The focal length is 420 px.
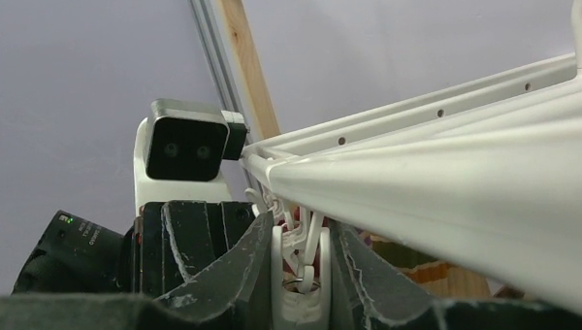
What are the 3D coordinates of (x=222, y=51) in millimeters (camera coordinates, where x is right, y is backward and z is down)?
(-133, -829, -221)

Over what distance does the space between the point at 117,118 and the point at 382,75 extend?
18.95 inches

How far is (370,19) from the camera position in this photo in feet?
1.800

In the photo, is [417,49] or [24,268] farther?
[417,49]

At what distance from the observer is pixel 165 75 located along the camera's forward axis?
807 millimetres

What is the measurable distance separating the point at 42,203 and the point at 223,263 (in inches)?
29.11

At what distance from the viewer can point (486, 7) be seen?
442 millimetres

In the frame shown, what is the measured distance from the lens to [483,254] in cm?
7.1

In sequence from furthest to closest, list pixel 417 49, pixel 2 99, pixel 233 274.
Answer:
pixel 2 99 > pixel 417 49 > pixel 233 274

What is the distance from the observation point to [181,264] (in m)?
0.197

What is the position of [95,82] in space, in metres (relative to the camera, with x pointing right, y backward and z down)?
(-0.339, -0.740, -0.144)

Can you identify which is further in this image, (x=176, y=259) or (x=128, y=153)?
(x=128, y=153)

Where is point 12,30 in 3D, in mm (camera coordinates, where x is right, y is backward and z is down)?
(-431, -663, -208)

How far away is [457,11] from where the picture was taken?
465 millimetres

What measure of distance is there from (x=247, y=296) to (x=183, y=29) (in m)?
0.818

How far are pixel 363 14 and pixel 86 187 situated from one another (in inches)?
21.78

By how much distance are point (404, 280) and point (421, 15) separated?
47.9 cm

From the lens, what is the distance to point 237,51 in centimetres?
42.8

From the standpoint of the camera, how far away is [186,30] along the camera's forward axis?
2.693 ft

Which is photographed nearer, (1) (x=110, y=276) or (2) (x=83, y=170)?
(1) (x=110, y=276)

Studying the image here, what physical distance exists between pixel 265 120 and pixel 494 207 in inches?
15.56

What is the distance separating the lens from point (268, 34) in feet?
2.250

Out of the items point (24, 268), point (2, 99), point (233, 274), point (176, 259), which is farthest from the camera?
point (2, 99)
